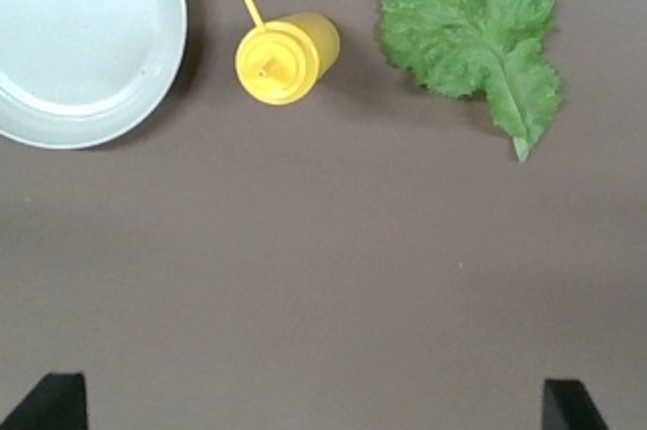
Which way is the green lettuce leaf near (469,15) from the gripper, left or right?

right

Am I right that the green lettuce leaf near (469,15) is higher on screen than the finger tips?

yes

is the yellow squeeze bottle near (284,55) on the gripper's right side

no

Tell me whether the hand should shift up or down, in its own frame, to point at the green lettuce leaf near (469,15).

up

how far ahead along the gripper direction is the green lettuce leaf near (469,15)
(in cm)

40.8 cm

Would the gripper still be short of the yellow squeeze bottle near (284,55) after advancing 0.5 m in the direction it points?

no

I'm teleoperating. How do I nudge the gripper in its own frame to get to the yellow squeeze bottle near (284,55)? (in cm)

left: 3.6 cm; up: 6.1 cm; forward: 27.8 cm

